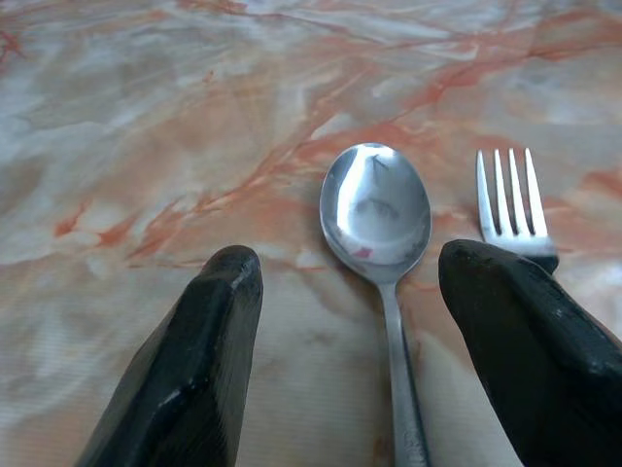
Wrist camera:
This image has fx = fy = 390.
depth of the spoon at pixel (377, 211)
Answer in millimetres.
137 millimetres
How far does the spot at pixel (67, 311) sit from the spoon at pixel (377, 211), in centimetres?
10.9 centimetres
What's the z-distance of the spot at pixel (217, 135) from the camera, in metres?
0.201 metres
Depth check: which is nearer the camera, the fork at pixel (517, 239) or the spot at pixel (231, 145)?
The fork at pixel (517, 239)
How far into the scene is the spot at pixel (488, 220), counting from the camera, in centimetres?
14.5 centimetres
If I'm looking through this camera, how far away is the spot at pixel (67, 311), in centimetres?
13.1 centimetres
